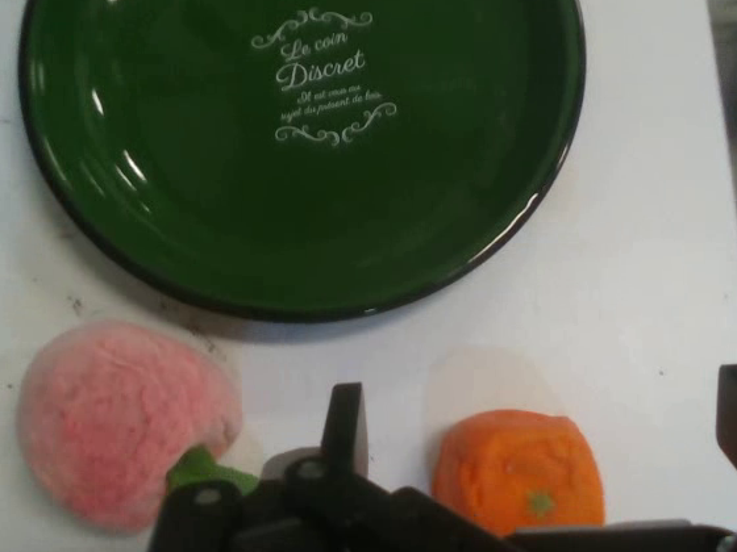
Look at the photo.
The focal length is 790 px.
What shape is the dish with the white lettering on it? The dish is round.
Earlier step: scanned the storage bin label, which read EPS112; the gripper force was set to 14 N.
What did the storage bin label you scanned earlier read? The storage bin label read EPS112.
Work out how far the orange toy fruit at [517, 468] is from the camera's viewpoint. 26.5 cm.
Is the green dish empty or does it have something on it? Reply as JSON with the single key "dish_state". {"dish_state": "empty"}
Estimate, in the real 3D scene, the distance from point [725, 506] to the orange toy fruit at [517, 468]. 10.7 cm.
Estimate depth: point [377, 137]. 34.1 cm.
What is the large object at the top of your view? A green plate with a dark rim
